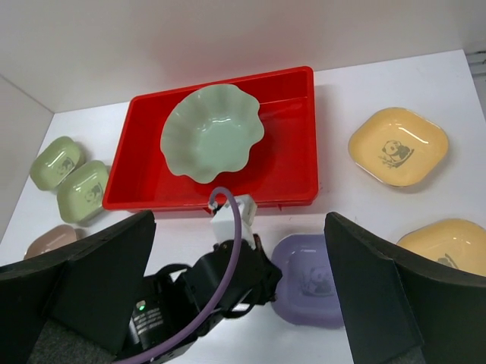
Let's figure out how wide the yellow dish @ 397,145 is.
approximately 141 millimetres
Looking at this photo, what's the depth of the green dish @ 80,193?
approximately 741 millimetres
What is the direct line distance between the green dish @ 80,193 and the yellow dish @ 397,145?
approximately 733 millimetres
